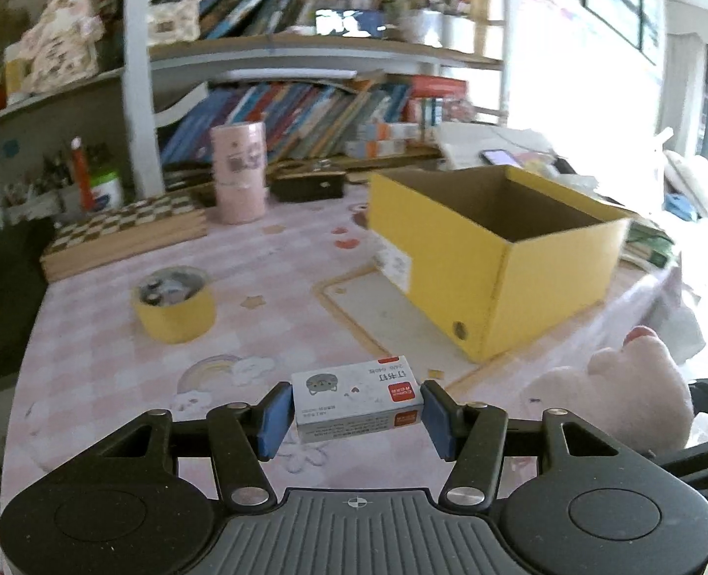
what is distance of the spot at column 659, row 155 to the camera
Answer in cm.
About 171.7 centimeters
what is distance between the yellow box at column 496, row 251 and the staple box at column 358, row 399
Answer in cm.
About 18.2 centimeters
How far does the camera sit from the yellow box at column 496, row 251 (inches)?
About 10.5 inches
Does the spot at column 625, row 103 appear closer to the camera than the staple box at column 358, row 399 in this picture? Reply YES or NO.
NO
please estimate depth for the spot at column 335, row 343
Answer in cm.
About 34.6 centimeters
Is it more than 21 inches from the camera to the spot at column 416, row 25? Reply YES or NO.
YES
